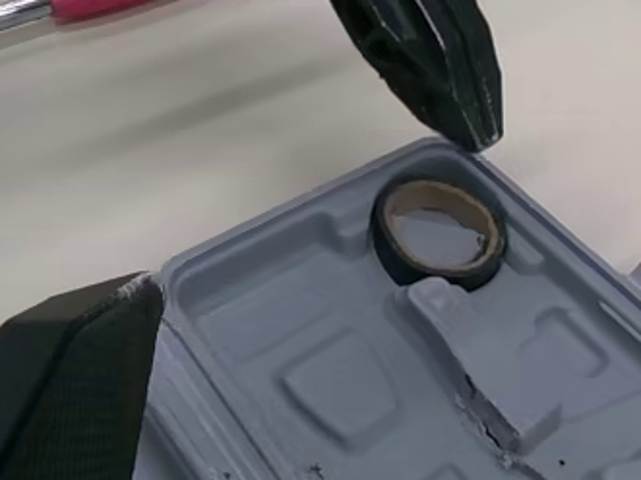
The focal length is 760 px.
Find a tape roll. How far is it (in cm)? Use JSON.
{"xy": [432, 227], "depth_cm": 24.5}
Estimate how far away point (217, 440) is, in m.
0.18
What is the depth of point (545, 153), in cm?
28.6
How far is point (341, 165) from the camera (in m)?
0.27
